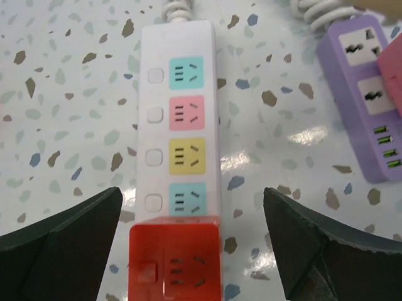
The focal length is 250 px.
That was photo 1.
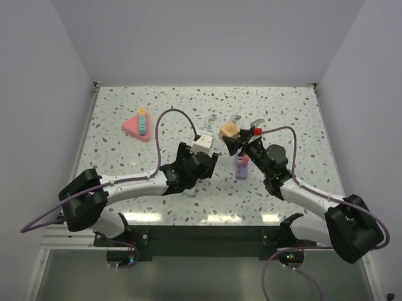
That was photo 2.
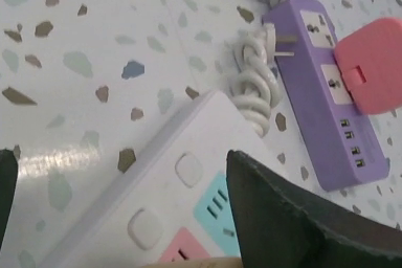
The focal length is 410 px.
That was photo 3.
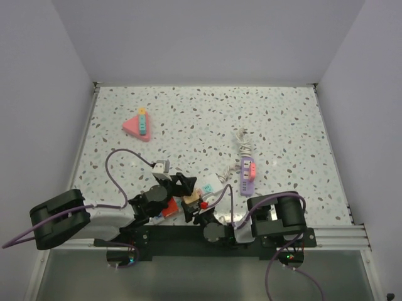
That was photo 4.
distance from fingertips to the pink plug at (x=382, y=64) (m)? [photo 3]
0.241m
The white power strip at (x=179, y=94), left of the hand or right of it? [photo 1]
Left
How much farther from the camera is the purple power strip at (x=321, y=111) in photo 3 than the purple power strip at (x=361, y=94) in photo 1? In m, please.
0.087m
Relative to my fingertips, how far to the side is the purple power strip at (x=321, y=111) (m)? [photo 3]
Right by 0.144m
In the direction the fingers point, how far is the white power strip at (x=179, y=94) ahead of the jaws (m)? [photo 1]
0.120m
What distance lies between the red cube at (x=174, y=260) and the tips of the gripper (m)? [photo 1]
0.046m
